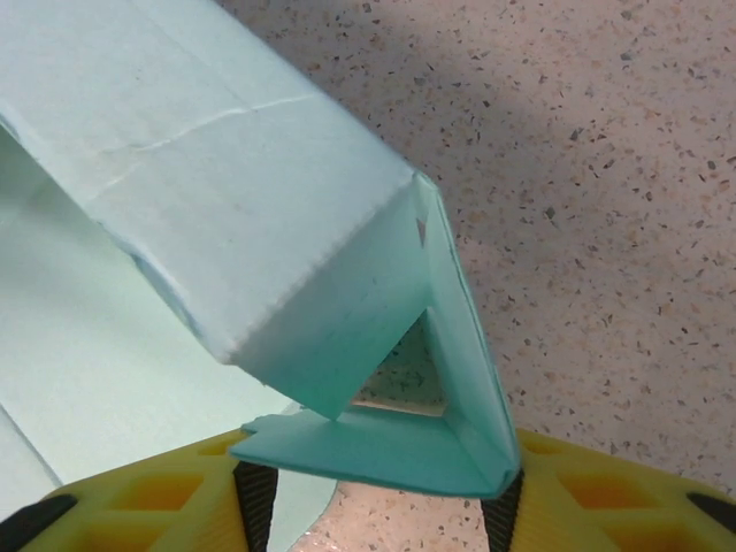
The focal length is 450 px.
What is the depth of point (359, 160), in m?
0.087
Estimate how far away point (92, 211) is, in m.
0.082
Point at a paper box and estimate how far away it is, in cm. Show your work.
Pixel: (290, 236)
Endpoints: (170, 307), (391, 151)
Span in pixels = √((391 - 170)² + (307 - 151)²) = 271 px
True span ≈ 5.0 cm
Distance = focal length × true span / span in pixels = 450 × 5.0 / 271 = 8.3 cm
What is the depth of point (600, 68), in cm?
16.9
